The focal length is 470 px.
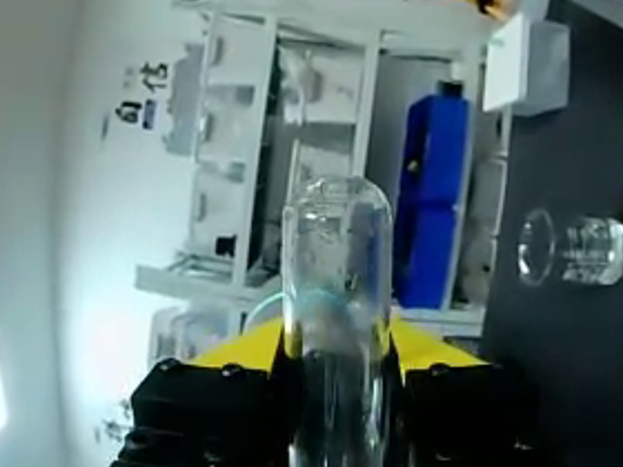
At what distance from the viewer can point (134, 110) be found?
2.356 meters

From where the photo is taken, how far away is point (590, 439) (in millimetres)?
341

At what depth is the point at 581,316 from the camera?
15.71 inches

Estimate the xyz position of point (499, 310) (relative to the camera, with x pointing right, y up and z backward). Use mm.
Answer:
(265, -117, -629)

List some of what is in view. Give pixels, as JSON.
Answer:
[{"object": "tube", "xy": [341, 370]}, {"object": "glass beaker", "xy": [579, 250]}]

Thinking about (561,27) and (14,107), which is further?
(14,107)

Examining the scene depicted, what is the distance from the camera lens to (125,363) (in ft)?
8.508

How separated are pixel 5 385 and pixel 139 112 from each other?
1.761 m

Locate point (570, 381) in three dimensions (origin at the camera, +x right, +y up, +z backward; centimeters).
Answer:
(25.0, -15.7, -40.0)

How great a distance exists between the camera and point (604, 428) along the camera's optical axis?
0.325 meters

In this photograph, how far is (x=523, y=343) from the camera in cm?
53.0

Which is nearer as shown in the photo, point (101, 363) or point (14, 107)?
point (14, 107)

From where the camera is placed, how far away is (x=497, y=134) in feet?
6.686

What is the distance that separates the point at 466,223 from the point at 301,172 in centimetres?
80.8

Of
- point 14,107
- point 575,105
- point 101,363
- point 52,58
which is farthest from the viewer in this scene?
point 101,363

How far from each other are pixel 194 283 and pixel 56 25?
1603 millimetres

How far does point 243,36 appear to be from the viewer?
1.776 m

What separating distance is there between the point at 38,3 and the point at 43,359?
2075 millimetres
